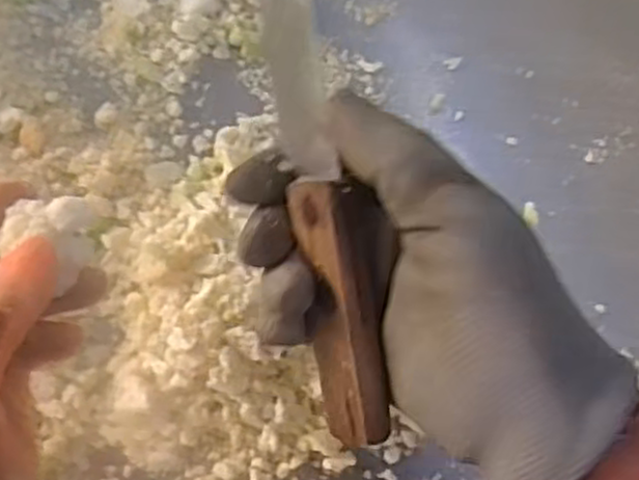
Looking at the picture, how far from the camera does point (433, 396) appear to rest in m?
0.269

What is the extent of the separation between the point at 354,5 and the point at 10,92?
0.220 metres

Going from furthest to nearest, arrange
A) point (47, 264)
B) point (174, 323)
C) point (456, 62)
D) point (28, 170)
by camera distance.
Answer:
point (456, 62)
point (28, 170)
point (174, 323)
point (47, 264)

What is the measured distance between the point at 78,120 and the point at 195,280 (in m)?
0.136

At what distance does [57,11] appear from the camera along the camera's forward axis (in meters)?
0.508

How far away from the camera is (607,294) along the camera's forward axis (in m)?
0.463

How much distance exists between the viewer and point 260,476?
1.349 ft

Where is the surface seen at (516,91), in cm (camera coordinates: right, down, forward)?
(12.0, -9.0, 50.0)

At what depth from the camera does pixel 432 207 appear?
9.59 inches

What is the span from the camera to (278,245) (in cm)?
28.7

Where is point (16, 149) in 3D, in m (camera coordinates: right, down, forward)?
(-0.177, -0.053, 0.461)

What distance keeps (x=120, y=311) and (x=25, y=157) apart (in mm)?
110

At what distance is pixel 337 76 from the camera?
0.499m

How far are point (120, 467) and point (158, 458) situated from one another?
0.071 ft

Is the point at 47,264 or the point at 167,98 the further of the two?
the point at 167,98

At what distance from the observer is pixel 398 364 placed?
27.9 centimetres

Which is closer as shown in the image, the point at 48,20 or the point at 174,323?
the point at 174,323

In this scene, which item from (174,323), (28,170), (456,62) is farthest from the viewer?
(456,62)

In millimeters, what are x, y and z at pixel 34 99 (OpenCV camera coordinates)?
(-172, -85, 479)

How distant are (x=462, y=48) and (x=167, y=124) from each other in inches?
7.43

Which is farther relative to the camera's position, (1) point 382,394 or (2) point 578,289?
(2) point 578,289

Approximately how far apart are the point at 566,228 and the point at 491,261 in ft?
0.841

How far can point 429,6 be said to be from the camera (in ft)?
1.699
